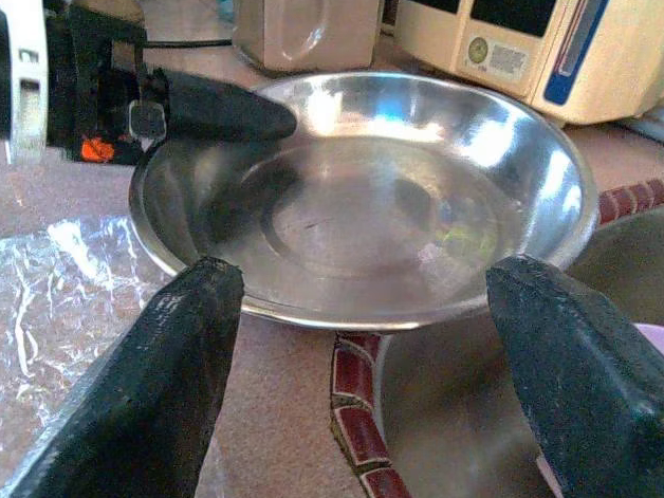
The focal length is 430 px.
**Which object lies further away from the lens, point (520,342) or point (21,397)?**
point (21,397)

**Find the depth of point (642,54). I need it in inches. Digits only.**
10.7

**How far is point (640,337) from me, looking through this camera? I need it in inches. Digits only.**
2.5

**Which of these two is further from the camera: point (286,343), point (260,427)?**
point (286,343)

**What's the camera's distance to point (363,404)? I need it in inches. Digits only.**
5.3

**Distance, point (640,337) to point (363,404)? I need it in inches. Digits only.**
3.5

**For the log: distance between point (260,427) and point (21,397)? I need it in inches. Digits only.**
2.8

